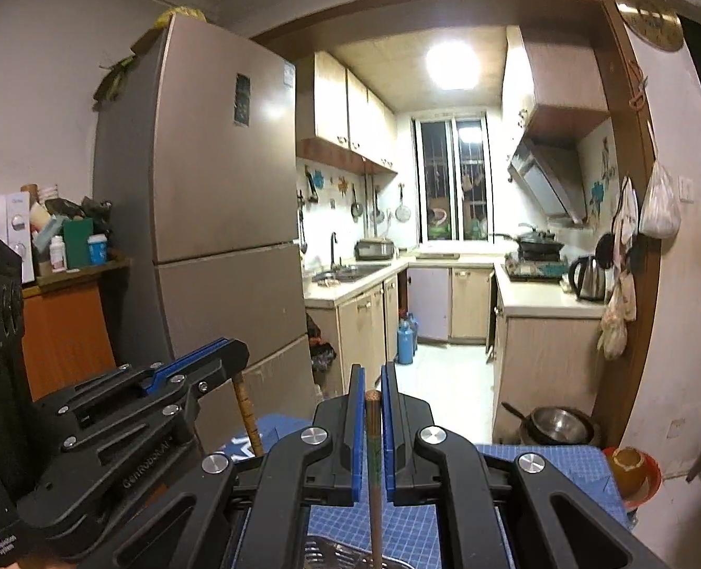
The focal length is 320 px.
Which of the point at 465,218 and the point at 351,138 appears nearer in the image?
the point at 351,138

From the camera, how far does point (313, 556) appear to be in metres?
0.248

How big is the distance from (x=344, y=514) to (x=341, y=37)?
171.2 cm

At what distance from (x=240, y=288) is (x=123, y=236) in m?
0.394

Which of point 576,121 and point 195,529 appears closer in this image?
point 195,529

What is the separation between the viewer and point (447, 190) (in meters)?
3.117

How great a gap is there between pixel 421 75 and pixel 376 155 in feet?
2.559

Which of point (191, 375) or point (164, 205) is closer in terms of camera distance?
point (191, 375)

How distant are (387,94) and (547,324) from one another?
2.357m

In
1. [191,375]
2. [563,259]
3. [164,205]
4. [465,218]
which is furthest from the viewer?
[465,218]

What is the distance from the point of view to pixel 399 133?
305.1cm

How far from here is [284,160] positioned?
102.2 cm

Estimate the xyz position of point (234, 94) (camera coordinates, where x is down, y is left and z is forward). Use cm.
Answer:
(-55.4, 34.6, 78.2)

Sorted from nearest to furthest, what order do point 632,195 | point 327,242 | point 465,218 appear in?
point 632,195 < point 327,242 < point 465,218

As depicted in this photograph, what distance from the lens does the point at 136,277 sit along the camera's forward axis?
0.740 meters

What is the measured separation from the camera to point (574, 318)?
1126 millimetres

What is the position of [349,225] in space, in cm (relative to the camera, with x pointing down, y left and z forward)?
(-54.4, 1.2, 295.6)

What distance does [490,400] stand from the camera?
1856mm

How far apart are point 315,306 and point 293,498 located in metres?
1.576

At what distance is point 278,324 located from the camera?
41.02 inches

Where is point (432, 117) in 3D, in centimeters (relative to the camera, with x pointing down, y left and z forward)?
(-173.3, -82.3, 295.1)

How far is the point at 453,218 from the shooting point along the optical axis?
3.163 meters

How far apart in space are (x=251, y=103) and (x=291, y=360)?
86.3 cm
